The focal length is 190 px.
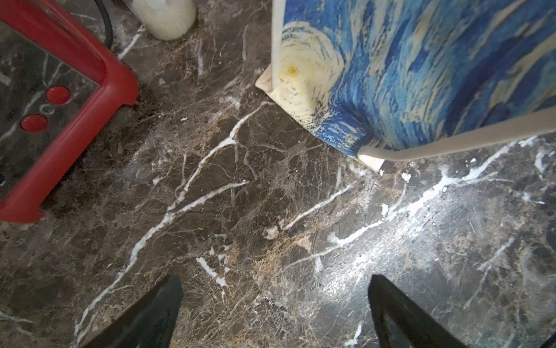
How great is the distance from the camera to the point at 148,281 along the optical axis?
0.658ft

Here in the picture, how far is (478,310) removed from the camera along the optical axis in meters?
0.19

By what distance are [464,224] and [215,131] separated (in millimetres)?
274

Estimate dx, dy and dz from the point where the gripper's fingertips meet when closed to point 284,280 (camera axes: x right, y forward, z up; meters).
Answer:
(0.009, 0.101, -0.050)

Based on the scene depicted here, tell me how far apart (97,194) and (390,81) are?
0.959 ft

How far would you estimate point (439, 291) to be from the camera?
7.50 inches

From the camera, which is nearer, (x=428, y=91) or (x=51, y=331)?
(x=428, y=91)

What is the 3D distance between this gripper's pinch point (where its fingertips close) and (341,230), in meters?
0.12

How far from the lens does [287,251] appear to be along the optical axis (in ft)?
0.65

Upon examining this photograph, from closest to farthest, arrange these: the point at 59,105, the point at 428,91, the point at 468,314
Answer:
the point at 428,91 → the point at 59,105 → the point at 468,314

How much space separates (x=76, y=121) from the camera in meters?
0.17

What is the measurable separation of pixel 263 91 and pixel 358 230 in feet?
0.56

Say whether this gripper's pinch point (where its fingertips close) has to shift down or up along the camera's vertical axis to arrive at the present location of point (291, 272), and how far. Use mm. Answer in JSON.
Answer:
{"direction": "down", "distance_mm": 43}

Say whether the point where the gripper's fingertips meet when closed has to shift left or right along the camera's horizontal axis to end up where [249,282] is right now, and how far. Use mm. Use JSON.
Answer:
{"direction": "left", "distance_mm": 27}

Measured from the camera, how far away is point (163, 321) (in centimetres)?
8.2

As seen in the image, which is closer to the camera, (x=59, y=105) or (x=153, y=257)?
(x=59, y=105)

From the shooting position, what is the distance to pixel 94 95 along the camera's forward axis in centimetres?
17.8

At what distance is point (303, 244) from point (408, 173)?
12.9cm

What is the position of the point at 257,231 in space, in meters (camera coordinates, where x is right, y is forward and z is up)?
(-0.019, 0.202, -0.056)

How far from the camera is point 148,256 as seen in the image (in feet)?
0.67

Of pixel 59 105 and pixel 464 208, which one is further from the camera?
pixel 464 208

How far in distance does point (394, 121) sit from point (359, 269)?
0.446ft

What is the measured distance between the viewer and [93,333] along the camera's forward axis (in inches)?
7.77

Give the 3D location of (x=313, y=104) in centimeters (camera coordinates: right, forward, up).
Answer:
(3.7, 19.4, 6.4)

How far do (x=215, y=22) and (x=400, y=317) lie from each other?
11.41 inches

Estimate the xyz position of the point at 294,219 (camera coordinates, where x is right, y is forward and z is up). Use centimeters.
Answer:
(2.0, 20.2, -4.4)

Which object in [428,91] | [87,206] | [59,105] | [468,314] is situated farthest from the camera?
[87,206]
